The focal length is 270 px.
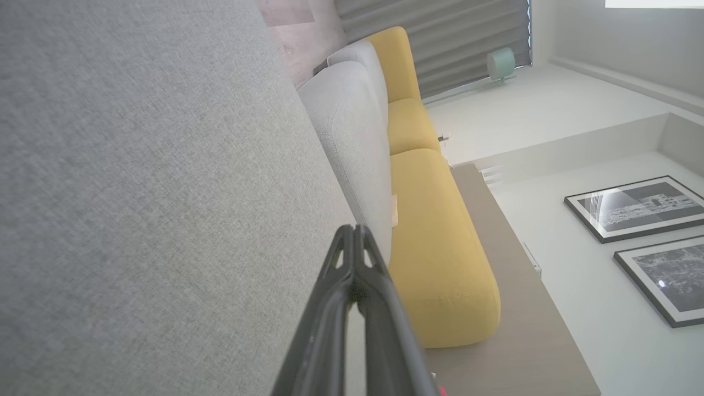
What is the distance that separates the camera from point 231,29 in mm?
242

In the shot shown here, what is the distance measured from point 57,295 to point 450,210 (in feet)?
3.88

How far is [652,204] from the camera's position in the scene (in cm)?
142.8

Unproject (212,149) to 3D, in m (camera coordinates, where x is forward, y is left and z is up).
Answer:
(0.183, 0.095, 0.042)

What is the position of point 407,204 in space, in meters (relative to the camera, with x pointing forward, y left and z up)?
(1.262, -0.263, 0.023)

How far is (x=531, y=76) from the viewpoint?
300.4cm

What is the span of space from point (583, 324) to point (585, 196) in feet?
3.02

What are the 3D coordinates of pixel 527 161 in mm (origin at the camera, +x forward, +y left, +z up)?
(1919, -1270, 351)

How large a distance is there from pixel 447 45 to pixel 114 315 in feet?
12.82

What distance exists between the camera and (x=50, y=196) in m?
0.10

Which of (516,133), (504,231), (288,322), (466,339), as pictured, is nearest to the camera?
(288,322)

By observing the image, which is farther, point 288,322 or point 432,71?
point 432,71

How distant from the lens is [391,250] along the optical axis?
1051mm

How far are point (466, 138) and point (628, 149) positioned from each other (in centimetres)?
110.1

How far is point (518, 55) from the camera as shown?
10.439 feet

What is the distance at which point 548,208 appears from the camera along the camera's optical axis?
170.6cm

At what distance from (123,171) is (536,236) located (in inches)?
74.50

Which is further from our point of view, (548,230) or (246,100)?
(548,230)

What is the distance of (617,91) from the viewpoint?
206.6 centimetres

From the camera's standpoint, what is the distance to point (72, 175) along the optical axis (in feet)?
0.35

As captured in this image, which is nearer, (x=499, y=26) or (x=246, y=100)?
(x=246, y=100)

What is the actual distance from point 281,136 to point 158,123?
0.14m

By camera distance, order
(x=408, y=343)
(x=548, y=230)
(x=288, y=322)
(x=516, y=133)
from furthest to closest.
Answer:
1. (x=516, y=133)
2. (x=548, y=230)
3. (x=288, y=322)
4. (x=408, y=343)
